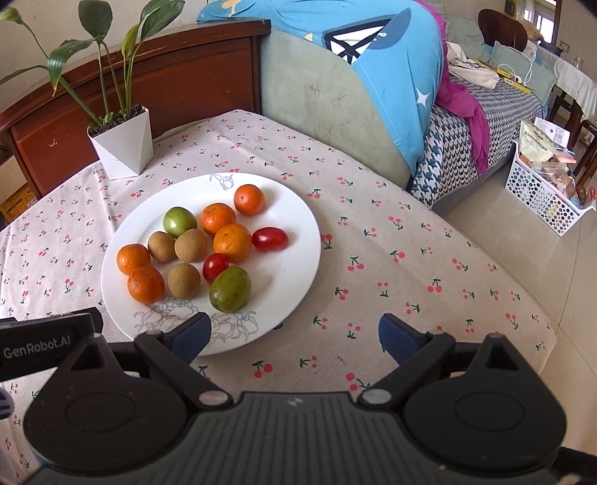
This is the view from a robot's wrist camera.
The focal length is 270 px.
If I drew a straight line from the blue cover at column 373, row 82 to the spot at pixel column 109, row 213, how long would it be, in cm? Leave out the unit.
36.2
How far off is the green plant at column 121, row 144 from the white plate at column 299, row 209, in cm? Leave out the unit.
25.5
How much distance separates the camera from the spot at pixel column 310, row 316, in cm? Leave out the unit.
20.8
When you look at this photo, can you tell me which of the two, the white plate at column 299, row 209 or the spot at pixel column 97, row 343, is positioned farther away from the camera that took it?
white plate at column 299, row 209
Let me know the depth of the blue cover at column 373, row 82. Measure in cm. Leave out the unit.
29.1
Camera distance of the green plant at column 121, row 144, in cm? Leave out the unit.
29.6
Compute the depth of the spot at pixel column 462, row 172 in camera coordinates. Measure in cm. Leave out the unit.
55.2
